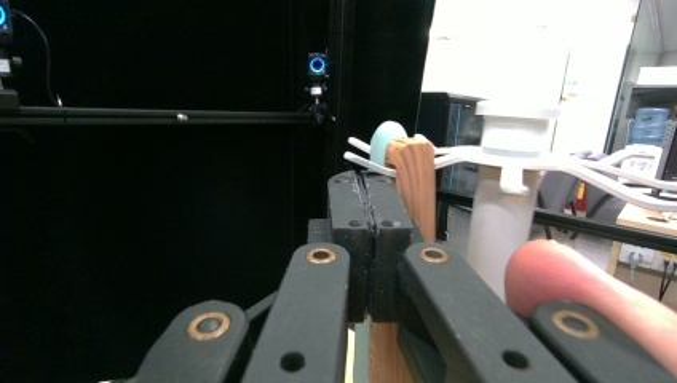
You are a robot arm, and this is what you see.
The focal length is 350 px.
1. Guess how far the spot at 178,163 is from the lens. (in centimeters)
Roughly 105.3 cm.
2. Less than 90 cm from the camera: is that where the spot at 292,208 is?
No
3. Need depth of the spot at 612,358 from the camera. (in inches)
About 2.0 in from the camera.
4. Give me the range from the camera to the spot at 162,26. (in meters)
Roughly 0.955 m from the viewpoint.
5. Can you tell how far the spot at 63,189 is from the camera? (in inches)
34.4 in.
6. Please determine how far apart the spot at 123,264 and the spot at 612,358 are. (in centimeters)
Around 118.5 cm.
